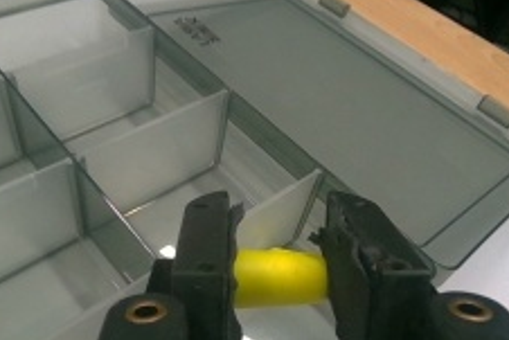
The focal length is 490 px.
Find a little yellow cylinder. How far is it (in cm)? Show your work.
Pixel: (280, 273)
Opposite edges: (278, 248), (282, 304)
Apparent size = sqrt((282 - 278)^2 + (304 - 248)^2) = 56 px
Physical size: about 1.0 cm
Distance = focal length * physical size / apparent size = 490 * 1.0 / 56 = 8.8 cm
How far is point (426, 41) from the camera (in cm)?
34.4
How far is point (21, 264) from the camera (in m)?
0.17
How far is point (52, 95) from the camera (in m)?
0.19
